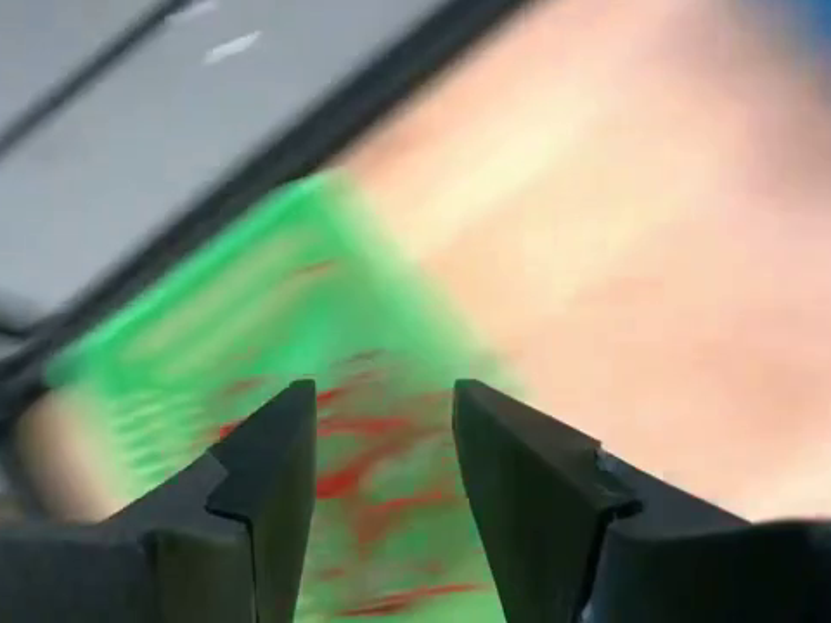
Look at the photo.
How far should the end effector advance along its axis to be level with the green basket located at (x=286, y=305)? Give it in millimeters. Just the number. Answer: 125
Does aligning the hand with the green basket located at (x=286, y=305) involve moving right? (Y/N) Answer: N.
